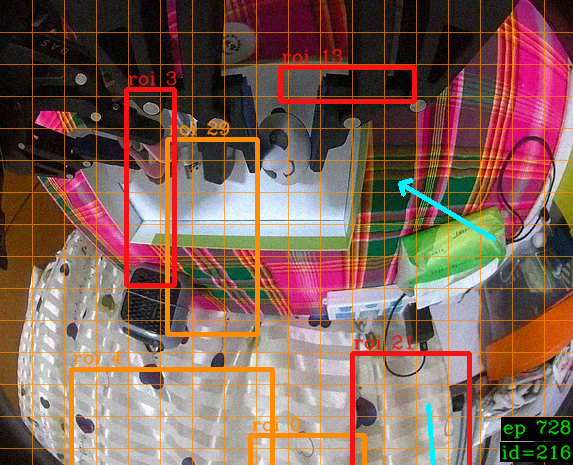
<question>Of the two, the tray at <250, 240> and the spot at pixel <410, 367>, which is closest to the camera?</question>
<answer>tray at <250, 240></answer>
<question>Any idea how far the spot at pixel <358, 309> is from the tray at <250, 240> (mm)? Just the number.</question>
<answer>228</answer>
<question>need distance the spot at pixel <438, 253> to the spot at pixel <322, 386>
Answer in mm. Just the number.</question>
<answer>288</answer>
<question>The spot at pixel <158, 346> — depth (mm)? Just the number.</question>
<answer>253</answer>
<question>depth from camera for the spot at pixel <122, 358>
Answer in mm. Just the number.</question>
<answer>342</answer>
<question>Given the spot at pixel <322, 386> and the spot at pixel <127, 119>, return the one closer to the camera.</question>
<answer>spot at pixel <127, 119></answer>
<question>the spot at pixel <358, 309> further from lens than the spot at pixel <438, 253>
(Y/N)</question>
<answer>Y</answer>
